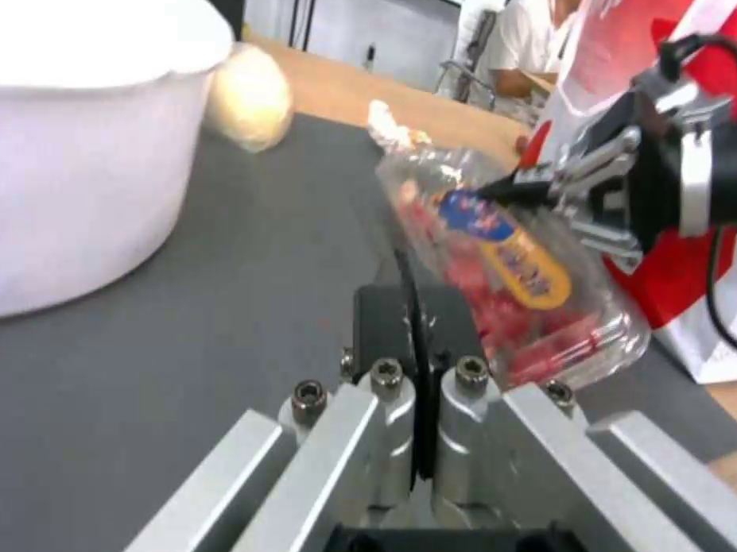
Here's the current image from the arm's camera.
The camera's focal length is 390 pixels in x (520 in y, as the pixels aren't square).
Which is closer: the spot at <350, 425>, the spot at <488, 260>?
the spot at <350, 425>

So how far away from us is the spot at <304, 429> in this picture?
approx. 9.1 cm

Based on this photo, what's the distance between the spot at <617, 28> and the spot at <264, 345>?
approx. 39.1 cm

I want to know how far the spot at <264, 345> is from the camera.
approx. 20.4 cm

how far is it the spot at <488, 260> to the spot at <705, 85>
approx. 21.3 cm

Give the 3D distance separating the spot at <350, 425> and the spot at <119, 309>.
approx. 16.1 cm

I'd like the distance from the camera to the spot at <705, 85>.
approx. 30.2 cm

